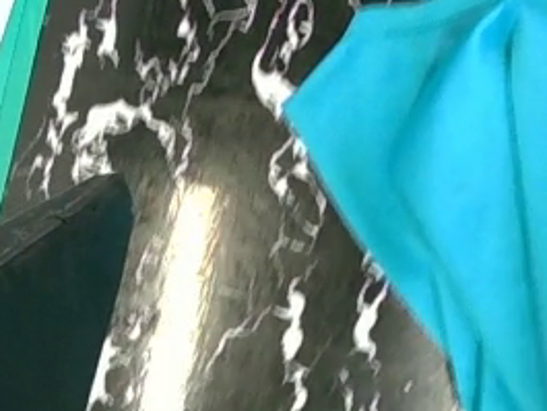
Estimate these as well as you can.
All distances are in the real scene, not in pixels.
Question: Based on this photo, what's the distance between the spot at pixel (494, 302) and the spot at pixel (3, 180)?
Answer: Straight line: 232 mm.

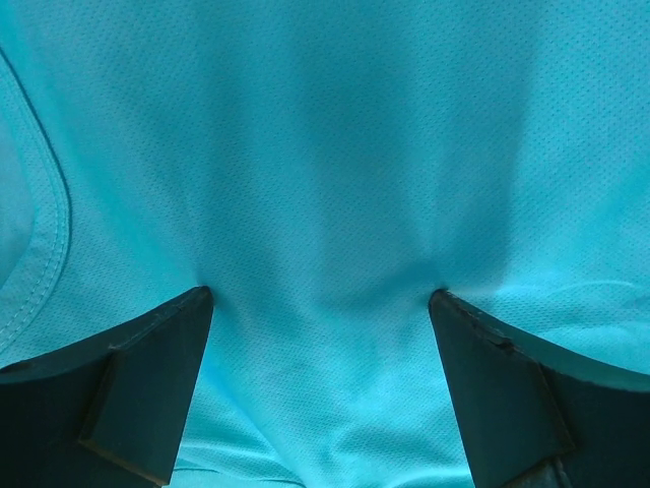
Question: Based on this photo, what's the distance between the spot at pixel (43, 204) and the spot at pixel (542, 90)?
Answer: Straight line: 168 mm.

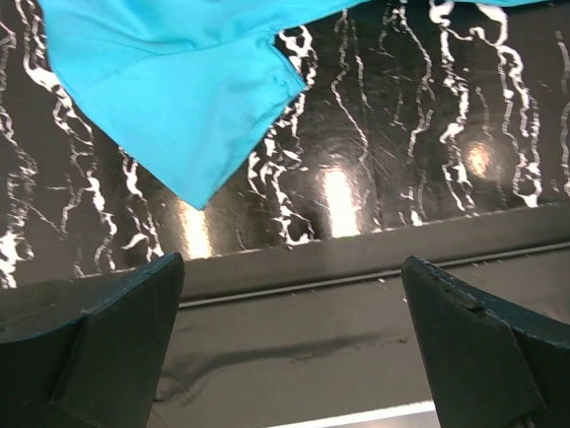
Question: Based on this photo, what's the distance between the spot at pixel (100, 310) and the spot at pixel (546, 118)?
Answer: Straight line: 379 mm.

